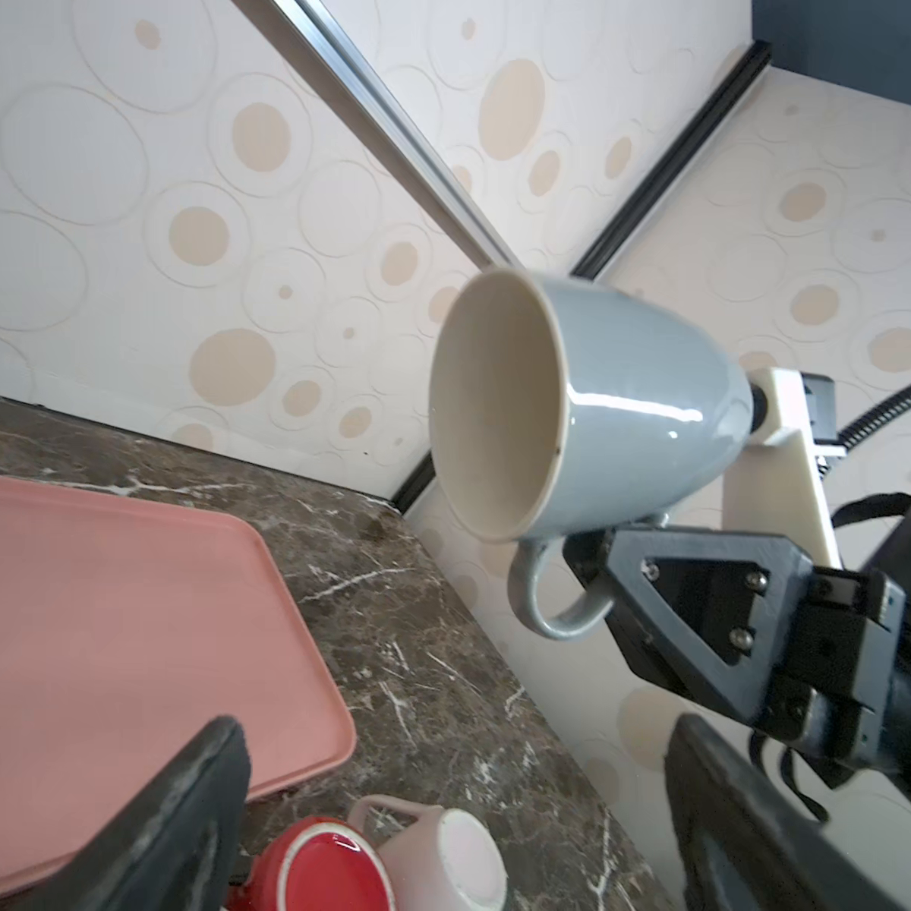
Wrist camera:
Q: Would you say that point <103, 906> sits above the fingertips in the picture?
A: Nope.
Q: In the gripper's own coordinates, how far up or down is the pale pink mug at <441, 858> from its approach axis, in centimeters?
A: The up/down offset of the pale pink mug at <441, 858> from the tool axis, in the end effector's frame, is 22.9 centimeters down.
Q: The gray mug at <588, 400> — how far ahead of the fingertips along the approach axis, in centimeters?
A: The remaining forward travel before the fingers are even with the gray mug at <588, 400> is 6.2 centimeters.
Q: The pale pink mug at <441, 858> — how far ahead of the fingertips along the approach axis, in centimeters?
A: The remaining forward travel before the fingers are even with the pale pink mug at <441, 858> is 9.6 centimeters.
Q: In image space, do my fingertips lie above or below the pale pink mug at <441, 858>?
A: In the image, the fingertips are above the pale pink mug at <441, 858>.
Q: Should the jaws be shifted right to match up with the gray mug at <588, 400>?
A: Yep
